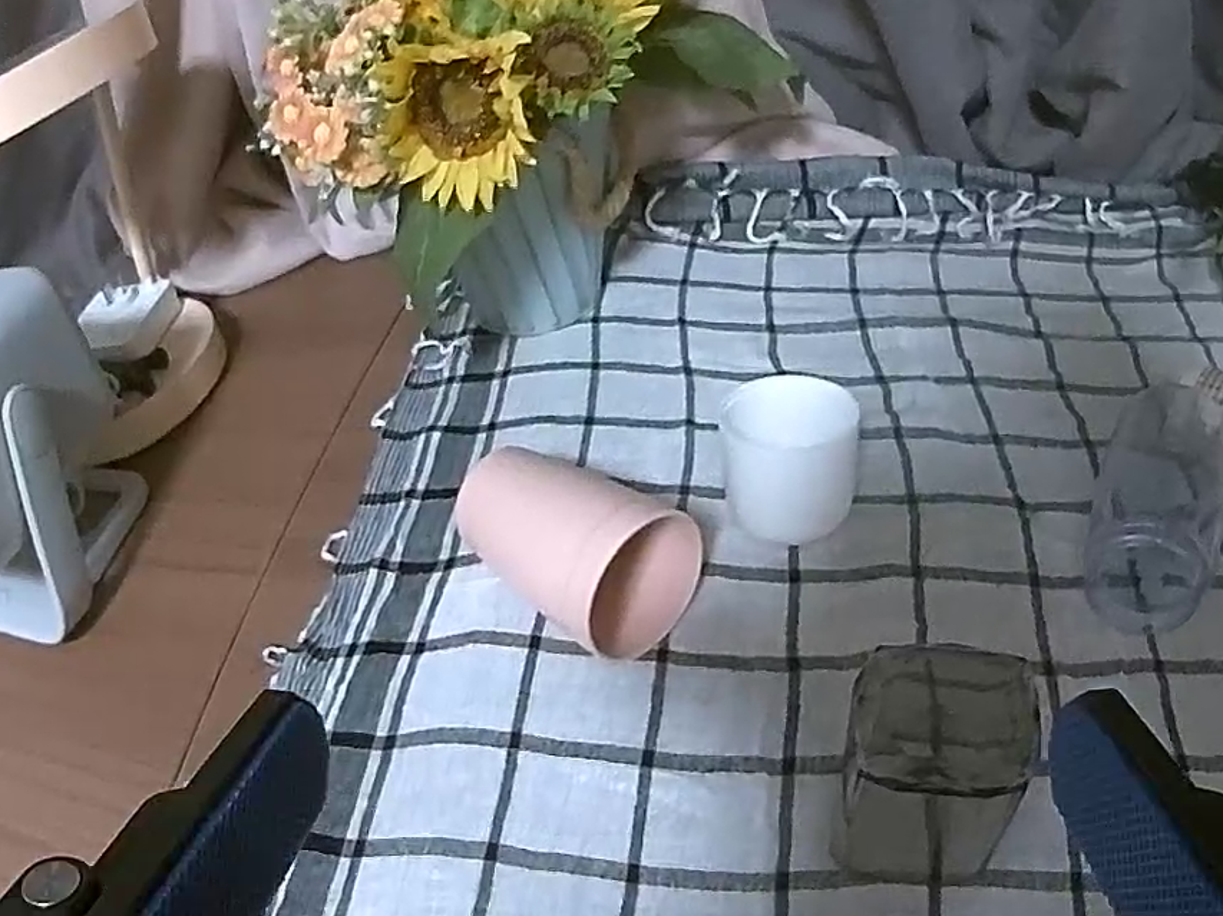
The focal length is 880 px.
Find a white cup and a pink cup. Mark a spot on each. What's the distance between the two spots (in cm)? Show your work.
White cup: at (789, 453), depth ~ 39.1 cm
Pink cup: at (581, 546), depth ~ 36.0 cm
Difference in the image plane ~ 9.7 cm
Depth difference = 39.1 - 36.0 = 3.1 cm
Total distance = sqrt(difference in the image plane**2 + depth difference**2) = sqrt(9.7**2 + 3.1**2) = 10.2 cm
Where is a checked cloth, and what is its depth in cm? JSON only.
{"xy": [700, 852], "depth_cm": 32.2}
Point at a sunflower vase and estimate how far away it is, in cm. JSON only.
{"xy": [528, 149], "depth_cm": 41.2}
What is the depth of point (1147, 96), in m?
0.536
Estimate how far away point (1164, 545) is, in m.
0.346
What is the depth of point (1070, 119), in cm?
59.5
